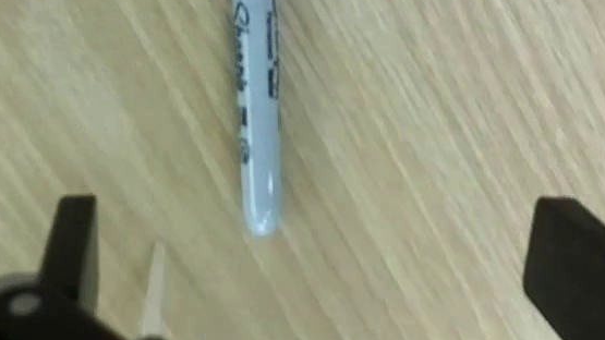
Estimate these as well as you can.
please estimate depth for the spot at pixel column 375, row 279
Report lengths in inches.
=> 9.7 in
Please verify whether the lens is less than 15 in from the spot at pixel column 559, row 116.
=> yep
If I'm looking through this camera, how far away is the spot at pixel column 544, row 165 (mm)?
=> 243 mm
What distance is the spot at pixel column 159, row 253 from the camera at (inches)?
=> 9.2 in
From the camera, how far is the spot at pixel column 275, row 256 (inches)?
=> 9.4 in
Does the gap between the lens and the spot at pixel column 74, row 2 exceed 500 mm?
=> nope
